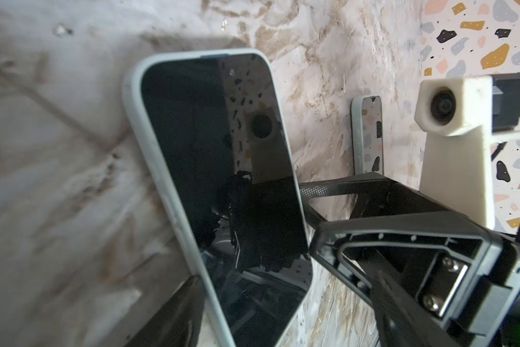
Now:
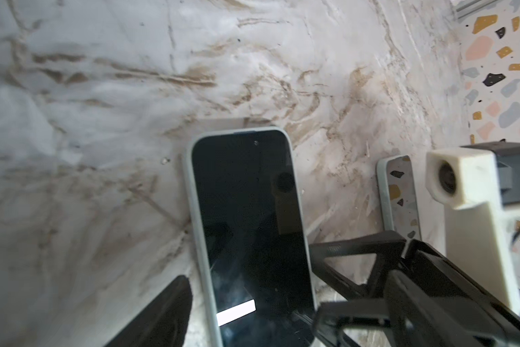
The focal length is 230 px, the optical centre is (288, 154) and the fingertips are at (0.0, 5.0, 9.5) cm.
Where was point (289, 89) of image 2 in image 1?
out of view
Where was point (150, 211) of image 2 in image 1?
[41, 115]
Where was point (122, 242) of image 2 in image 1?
out of view
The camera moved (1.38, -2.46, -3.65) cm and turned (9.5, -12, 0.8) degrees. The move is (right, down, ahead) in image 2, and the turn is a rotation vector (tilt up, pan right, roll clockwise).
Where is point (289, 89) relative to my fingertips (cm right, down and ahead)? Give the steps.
In image 1: out of view, so can't triangulate
Estimated depth ~ 18.8 cm
Right of the camera ~ 0.1 cm
Down from the camera ~ -5.0 cm
Offset = (right, down, depth) - fingertips = (0.1, -5.0, 18.8) - (0.0, 5.0, 9.5) = (0.1, -10.0, 9.3) cm
Between the fingers? no
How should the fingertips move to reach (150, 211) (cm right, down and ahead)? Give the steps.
In image 1: (41, 115)
Lens distortion: small, but non-square pixels can throw off triangulation
Estimated depth ~ 11.8 cm
Right of the camera ~ -7.0 cm
Down from the camera ~ 2.7 cm
Offset = (right, down, depth) - fingertips = (-7.0, 2.7, 11.8) - (0.0, 5.0, 9.5) = (-7.0, -2.3, 2.3) cm
Between the fingers? no
